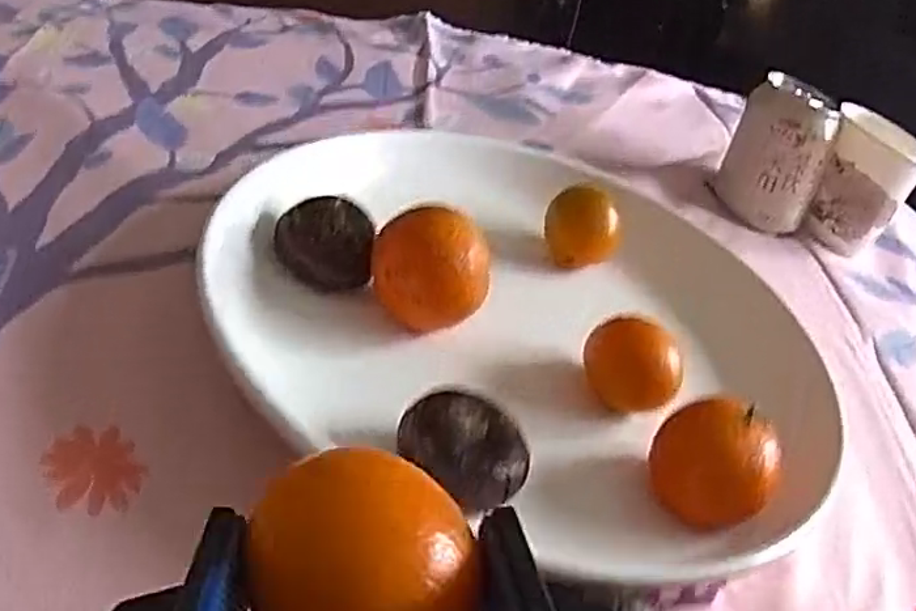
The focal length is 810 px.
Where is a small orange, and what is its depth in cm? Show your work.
Position in the image: (628, 355)
Edges: (624, 316), (640, 411)
Span in pixels = sqrt((640 - 624)^2 + (411 - 316)^2) = 96 px
True span: about 3.5 cm
Distance = focal length * true span / span in pixels = 810 * 3.5 / 96 = 29.5 cm
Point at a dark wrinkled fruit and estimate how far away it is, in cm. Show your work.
Position in the image: (461, 438)
Edges: (416, 402), (519, 489)
Span in pixels = sqrt((519 - 416)^2 + (489 - 402)^2) = 135 px
True span: about 4.0 cm
Distance = focal length * true span / span in pixels = 810 * 4.0 / 135 = 24.0 cm
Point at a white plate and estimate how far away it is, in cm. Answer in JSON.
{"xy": [330, 366], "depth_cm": 28.2}
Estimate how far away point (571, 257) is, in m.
0.355
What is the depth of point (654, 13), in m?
1.067
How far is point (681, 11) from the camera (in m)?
1.066
